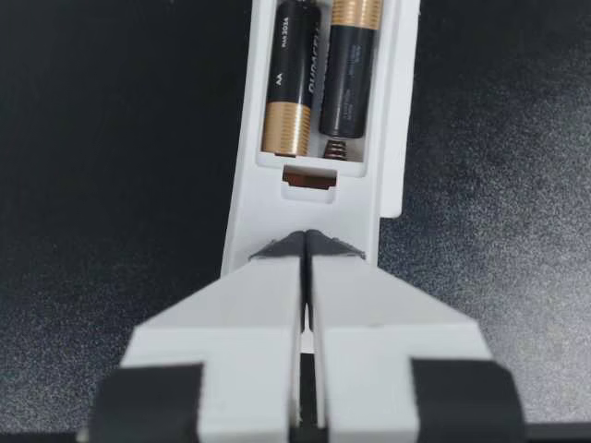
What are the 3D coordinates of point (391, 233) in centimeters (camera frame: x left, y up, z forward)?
(-2.6, -0.5, 19.3)

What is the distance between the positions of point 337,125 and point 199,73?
54 millimetres

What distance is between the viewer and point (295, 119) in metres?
0.17

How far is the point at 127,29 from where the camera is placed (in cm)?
19.2

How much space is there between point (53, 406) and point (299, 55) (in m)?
0.13

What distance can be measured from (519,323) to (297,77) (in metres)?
0.11

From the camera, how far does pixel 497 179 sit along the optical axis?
195 mm

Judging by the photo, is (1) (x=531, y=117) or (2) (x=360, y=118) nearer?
(2) (x=360, y=118)

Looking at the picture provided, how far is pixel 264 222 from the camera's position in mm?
161

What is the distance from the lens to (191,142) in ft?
0.63

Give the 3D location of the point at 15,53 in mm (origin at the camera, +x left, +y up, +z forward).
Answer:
(97, 54, 191)

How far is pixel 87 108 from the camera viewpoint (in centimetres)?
19.1

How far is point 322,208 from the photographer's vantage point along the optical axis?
0.17 m

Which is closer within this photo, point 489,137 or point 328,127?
point 328,127

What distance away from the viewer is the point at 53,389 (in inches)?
7.35

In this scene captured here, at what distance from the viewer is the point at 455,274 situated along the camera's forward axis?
19.3 cm

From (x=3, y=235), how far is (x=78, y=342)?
42mm

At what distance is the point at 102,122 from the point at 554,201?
150mm

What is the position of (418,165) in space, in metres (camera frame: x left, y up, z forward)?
(-0.035, 0.017, 0.194)

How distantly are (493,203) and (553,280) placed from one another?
3.2 centimetres
